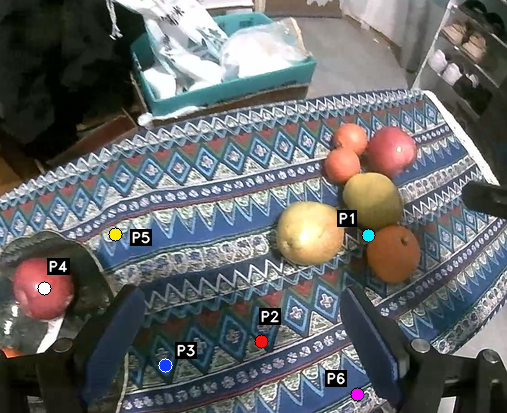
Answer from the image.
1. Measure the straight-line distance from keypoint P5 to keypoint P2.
About 19.2 cm
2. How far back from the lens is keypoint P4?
About 20.8 cm
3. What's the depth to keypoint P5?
About 28.0 cm
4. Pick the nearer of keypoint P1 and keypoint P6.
Keypoint P6
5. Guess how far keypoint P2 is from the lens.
About 24.6 cm
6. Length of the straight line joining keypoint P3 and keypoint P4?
About 14.2 cm
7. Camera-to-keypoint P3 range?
About 21.3 cm
